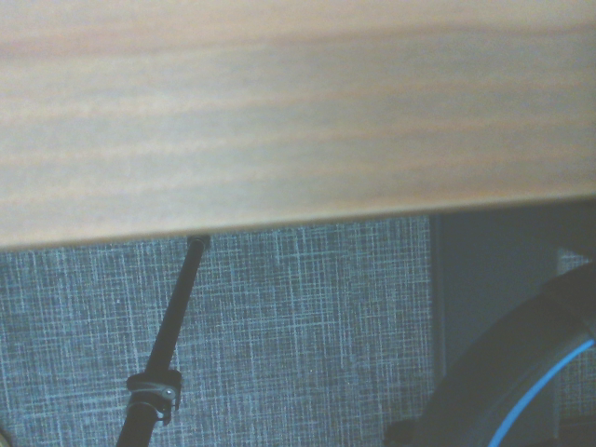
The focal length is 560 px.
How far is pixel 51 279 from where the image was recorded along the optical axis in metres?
0.82

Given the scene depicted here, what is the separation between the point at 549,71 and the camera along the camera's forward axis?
0.08 metres

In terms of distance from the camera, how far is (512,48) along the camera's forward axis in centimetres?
7.8

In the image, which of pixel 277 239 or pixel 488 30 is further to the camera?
pixel 277 239

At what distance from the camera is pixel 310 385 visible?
868 mm

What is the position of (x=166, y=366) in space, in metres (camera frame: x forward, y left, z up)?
(0.509, 0.119, -0.132)

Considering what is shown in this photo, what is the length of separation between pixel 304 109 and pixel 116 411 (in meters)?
0.89

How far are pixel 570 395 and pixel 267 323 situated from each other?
0.49 meters

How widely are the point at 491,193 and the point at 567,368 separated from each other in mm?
936

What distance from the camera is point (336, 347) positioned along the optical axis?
864mm

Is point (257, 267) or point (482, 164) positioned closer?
point (482, 164)

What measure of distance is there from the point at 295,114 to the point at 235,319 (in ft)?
2.62

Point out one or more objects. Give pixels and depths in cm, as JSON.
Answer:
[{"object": "thin dark rod", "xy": [172, 336], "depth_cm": 56.6}]

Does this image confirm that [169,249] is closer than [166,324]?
No

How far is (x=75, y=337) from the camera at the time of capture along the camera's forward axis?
841mm

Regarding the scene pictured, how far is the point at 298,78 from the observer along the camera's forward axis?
3.02 inches

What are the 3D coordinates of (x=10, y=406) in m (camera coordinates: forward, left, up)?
(0.850, 0.430, -0.281)

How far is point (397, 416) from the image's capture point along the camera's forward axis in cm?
88.2
